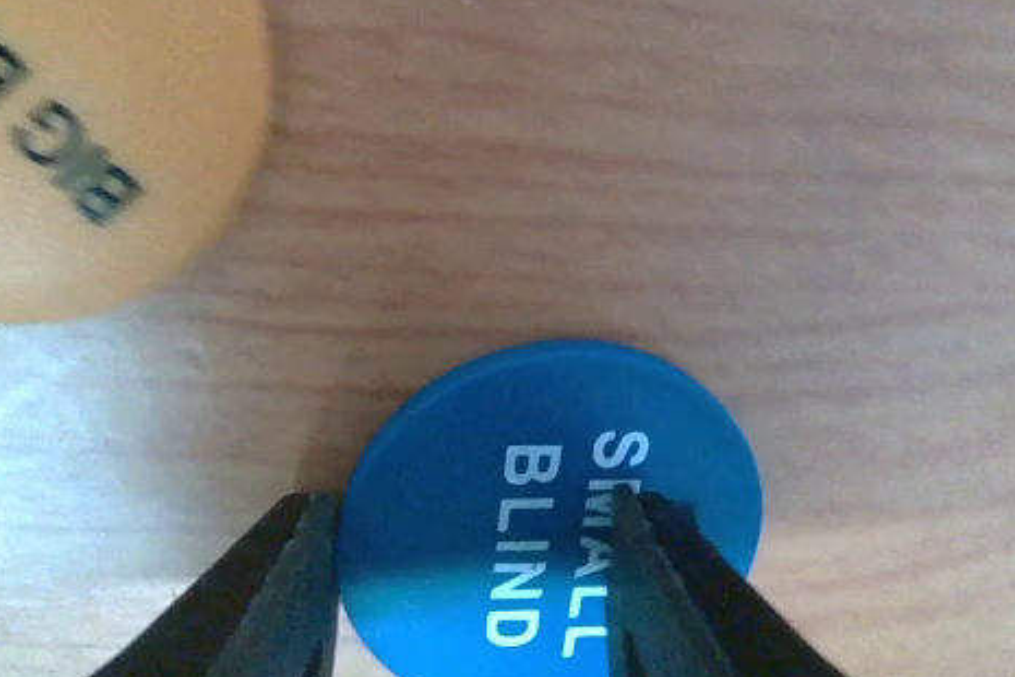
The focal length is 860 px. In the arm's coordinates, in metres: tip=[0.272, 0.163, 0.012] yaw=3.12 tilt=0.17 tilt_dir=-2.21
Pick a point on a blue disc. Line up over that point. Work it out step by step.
Blue disc: at (476, 503)
Going straight down, the gripper lands at: (471, 537)
Gap right in the image ~ 0.000 m
Gap up in the image ~ 0.006 m
Image right, in the arm's axes = (cos(yaw), sin(yaw)) = (cos(3.12), sin(3.12)) = (-1.000, 0.022)
Image up, in the arm's axes = (-sin(yaw), cos(yaw)) = (-0.022, -1.000)
Move = gap right * image right + gap up * image up = 0.000 * (-1.000, 0.022) + 0.006 * (-0.022, -1.000) = (0.000, -0.006) m
Target = tip + move = (0.272, 0.163) + (0.000, -0.006) = (0.272, 0.157) m
Length of the move = sqrt(0.000**2 + (-0.006)**2) = 0.006 m
Lined up already (within 0.02 m)? 0.006 < 0.02, so yes
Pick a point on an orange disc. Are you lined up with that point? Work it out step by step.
Orange disc: at (16, 66)
Going straight down, the gripper lands at: (471, 537)
Gap right in the image ~ -0.041 m
Gap up in the image ~ 0.052 m
Image right, in the arm's axes = (cos(yaw), sin(yaw)) = (cos(3.12), sin(3.12)) = (-1.000, 0.022)
Image up, in the arm's axes = (-sin(yaw), cos(yaw)) = (-0.022, -1.000)
Move = gap right * image right + gap up * image up = -0.041 * (-1.000, 0.022) + 0.052 * (-0.022, -1.000) = (0.040, -0.053) m
Target = tip + move = (0.272, 0.163) + (0.040, -0.053) = (0.312, 0.110) m
Length of the move = sqrt(0.040**2 + (-0.053)**2) = 0.066 m
Lined up (within 0.02 m)? 0.066 >= 0.02, so no
